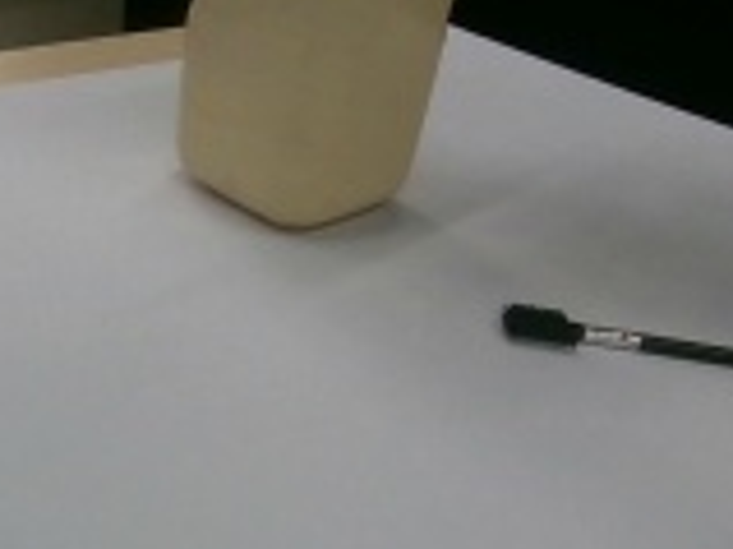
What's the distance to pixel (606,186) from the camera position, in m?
about 0.52 m
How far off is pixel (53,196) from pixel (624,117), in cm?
about 36 cm
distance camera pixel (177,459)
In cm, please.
about 27 cm
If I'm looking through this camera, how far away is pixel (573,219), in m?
about 0.48 m
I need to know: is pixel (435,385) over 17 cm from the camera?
yes
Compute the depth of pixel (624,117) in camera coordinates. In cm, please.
about 62 cm
